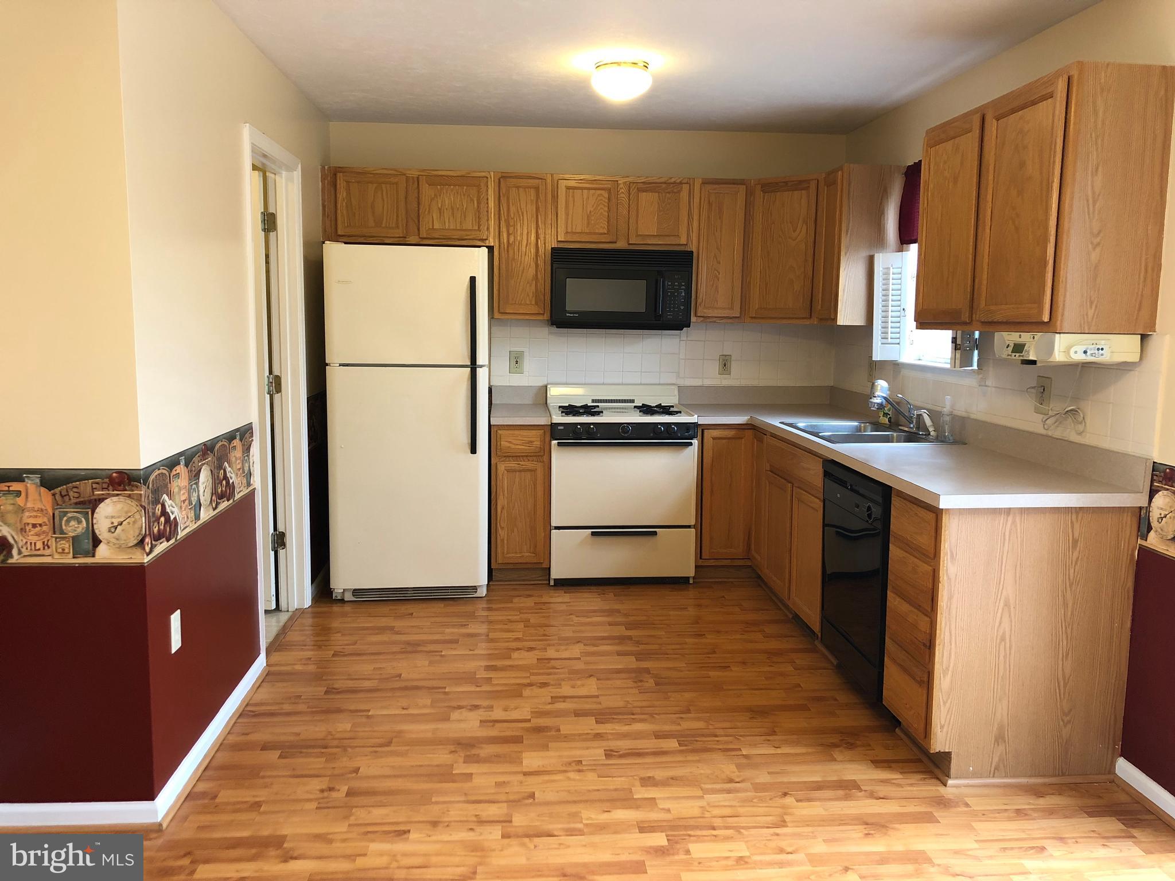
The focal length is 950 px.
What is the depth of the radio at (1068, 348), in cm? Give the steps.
Endpoints: (994, 347), (1141, 350)
Actual size: about 46.0 cm
Size in the image = sqrt((1141 - 994)^2 + (350 - 347)^2) = 147 px
Depth = focal length * actual size / size in the image = 950 * 46.0 / 147 = 297.3 cm
